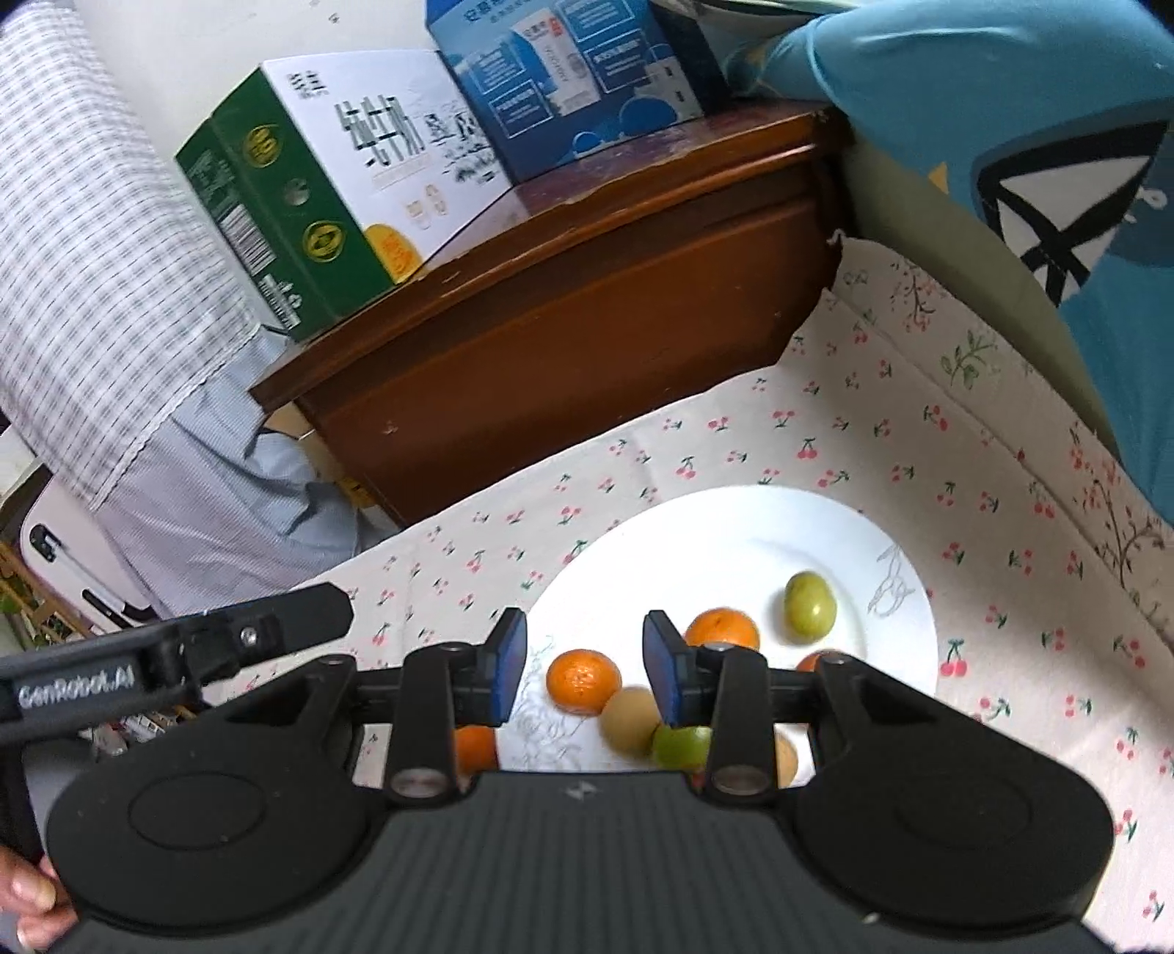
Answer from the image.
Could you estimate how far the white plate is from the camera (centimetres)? 27.0 cm
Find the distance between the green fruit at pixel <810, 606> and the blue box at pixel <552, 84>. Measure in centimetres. 52.1 cm
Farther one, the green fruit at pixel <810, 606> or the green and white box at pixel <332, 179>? The green and white box
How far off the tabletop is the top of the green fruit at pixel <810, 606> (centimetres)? 2.6 cm
